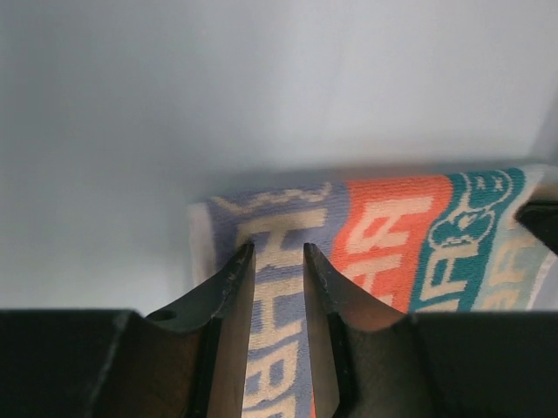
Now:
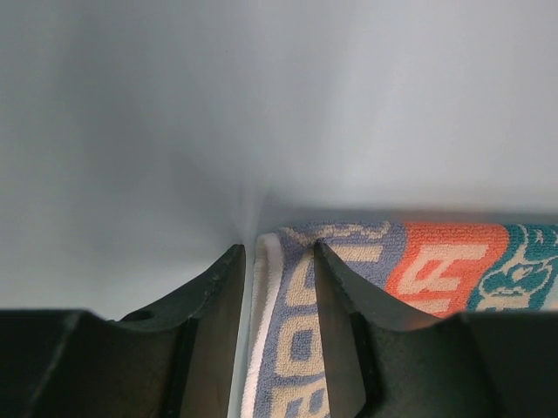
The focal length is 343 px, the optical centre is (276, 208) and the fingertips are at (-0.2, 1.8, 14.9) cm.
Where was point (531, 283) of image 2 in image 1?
[477, 230]
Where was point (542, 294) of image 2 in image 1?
[489, 240]
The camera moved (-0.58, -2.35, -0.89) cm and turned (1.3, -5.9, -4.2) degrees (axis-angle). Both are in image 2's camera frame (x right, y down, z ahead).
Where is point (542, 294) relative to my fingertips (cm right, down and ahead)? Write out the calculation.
Match in image 1: (489, 240)
Lens distortion: too large to triangulate
Depth ≈ 20.5 cm
Right of the camera ≈ 16.4 cm
Down from the camera ≈ 5.3 cm
Offset = (right, down, depth) − fingertips = (16.4, 5.3, 20.5) − (-0.2, 1.8, 14.9) = (16.6, 3.5, 5.6) cm
Is that point where the fingertips would close? no
